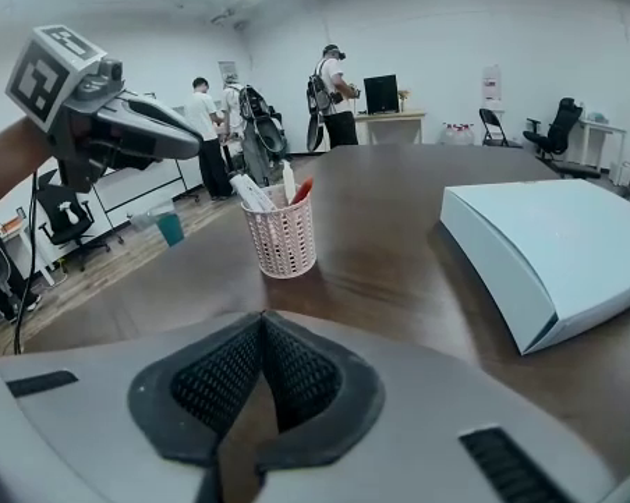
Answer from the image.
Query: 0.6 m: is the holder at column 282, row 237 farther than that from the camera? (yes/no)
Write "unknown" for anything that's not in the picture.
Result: no
